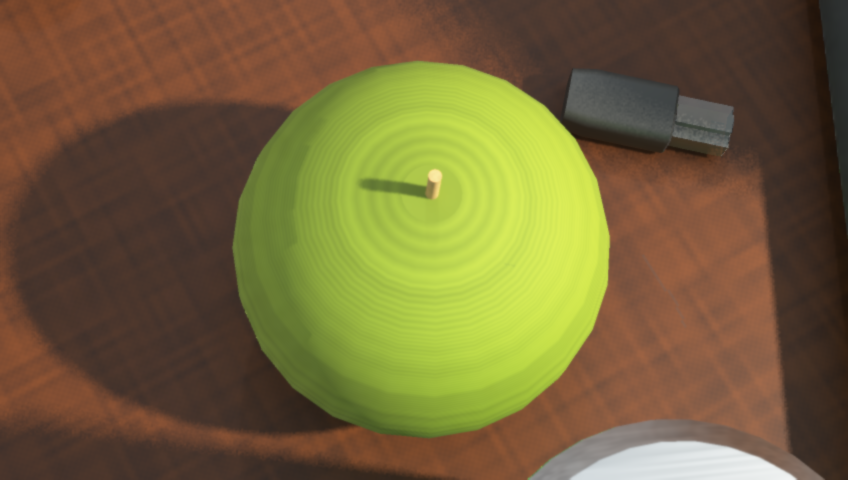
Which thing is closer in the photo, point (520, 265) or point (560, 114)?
point (520, 265)

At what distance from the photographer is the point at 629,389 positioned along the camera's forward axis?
1.062 feet

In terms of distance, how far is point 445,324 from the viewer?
9.99 inches

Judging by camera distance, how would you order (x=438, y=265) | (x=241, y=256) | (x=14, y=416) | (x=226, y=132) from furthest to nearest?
(x=226, y=132), (x=14, y=416), (x=241, y=256), (x=438, y=265)

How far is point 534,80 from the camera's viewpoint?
347mm

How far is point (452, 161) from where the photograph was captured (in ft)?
0.84

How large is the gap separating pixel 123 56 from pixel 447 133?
4.74 inches

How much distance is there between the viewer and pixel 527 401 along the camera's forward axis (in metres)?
0.28

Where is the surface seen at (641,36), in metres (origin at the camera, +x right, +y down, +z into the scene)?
(0.059, -0.055, 0.352)

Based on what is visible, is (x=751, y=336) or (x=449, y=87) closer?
(x=449, y=87)

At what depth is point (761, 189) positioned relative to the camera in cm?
34.1

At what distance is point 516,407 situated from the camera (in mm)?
278

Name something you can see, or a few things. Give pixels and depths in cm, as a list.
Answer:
- plug (643, 114): 33.2 cm

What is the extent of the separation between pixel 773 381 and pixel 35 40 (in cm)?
21.0

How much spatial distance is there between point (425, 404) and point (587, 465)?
0.07 metres

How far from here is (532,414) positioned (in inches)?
12.62

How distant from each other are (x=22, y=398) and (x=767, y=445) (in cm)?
18.9

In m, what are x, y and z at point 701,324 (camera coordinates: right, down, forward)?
(0.070, 0.021, 0.330)
